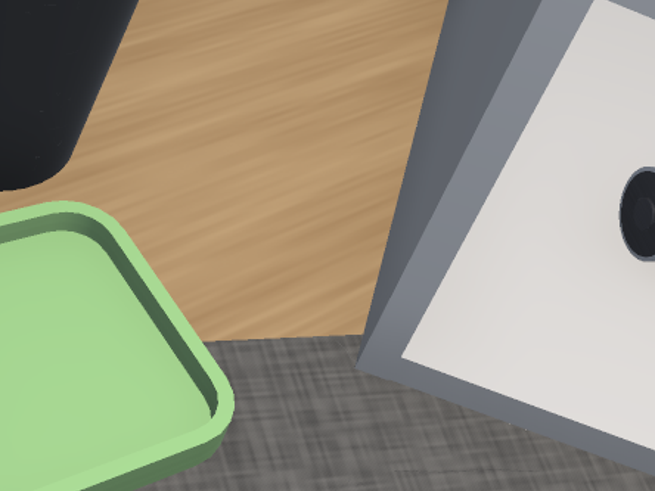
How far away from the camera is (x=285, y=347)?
432 millimetres

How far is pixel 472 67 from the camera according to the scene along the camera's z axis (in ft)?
1.384

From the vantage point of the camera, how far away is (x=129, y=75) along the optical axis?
495 mm

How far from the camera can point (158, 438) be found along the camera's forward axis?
0.392m

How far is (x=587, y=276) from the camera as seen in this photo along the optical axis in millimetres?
479
